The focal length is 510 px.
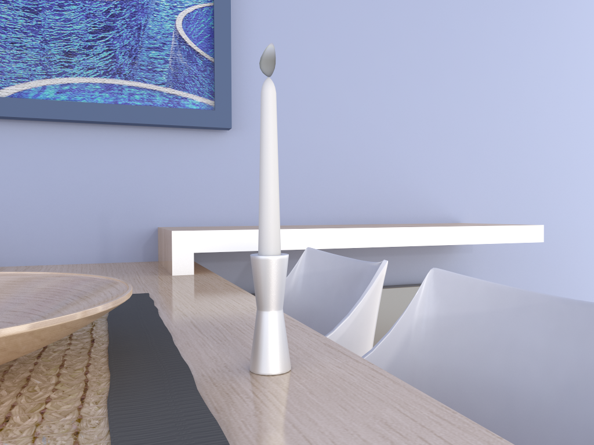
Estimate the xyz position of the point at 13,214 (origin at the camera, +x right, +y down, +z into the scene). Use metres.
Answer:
(-0.93, -0.03, 1.68)

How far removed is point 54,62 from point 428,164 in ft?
4.84

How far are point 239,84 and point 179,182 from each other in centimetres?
43

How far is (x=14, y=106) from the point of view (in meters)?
1.61

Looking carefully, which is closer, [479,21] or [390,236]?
[390,236]

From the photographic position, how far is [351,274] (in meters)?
1.27

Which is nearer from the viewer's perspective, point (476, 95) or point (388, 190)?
point (388, 190)

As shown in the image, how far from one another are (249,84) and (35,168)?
801 mm

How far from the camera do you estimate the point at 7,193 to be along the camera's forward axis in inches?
65.8

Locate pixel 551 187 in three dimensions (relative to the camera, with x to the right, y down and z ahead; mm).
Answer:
(1206, -166, 2438)

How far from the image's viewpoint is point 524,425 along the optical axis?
699 millimetres

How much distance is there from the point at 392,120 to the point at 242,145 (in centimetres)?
66

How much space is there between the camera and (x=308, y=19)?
79.3 inches

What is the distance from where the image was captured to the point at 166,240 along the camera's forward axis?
5.09 ft

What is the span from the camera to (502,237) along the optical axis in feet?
5.82

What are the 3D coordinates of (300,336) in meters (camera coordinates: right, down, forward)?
(0.01, 0.15, 0.69)

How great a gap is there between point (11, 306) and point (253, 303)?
0.41m

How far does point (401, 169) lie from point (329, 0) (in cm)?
74

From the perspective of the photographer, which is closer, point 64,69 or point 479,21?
point 64,69

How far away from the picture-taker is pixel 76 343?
657mm

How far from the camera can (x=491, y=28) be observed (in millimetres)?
2306

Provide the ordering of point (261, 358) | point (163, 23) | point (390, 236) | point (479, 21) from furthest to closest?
point (479, 21) > point (163, 23) > point (390, 236) > point (261, 358)

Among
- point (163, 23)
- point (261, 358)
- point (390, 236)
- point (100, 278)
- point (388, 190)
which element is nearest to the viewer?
point (261, 358)
